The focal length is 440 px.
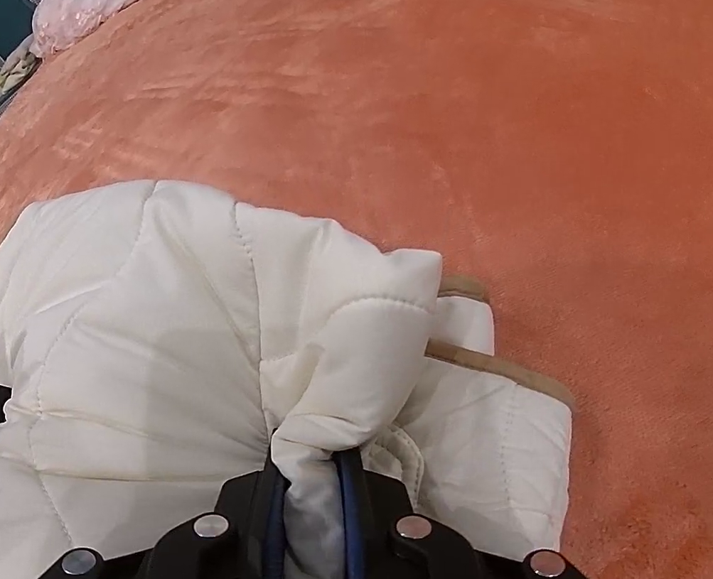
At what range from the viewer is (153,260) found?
0.381ft

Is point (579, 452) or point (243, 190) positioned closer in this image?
point (579, 452)

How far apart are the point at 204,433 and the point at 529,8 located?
1.094 feet

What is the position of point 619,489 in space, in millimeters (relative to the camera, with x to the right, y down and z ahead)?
(76, 54, 97)

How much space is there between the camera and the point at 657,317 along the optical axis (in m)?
0.120

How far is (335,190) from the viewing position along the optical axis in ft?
0.650

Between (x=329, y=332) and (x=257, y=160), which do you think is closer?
(x=329, y=332)

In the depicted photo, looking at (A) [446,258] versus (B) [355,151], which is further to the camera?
(B) [355,151]

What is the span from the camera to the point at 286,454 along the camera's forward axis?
0.095 metres

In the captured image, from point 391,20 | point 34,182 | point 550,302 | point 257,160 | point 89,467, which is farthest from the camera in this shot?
point 34,182

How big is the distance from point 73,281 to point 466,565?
0.139m

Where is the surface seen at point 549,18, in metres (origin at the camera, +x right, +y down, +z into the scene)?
(0.137, -0.190, 0.240)

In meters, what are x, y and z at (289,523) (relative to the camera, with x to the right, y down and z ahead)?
(-0.014, 0.052, 0.086)

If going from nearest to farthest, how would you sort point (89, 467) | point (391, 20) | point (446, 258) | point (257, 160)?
point (89, 467) < point (446, 258) < point (257, 160) < point (391, 20)

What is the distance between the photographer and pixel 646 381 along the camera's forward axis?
111 mm

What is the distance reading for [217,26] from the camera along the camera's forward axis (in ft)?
1.397

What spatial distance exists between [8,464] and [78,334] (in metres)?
0.046

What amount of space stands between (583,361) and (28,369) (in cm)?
17.7

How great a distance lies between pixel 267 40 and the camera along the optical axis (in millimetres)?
339

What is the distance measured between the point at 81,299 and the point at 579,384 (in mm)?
156

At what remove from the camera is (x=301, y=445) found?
9.7 cm

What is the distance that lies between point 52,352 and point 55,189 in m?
0.322

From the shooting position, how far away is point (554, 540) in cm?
8.6
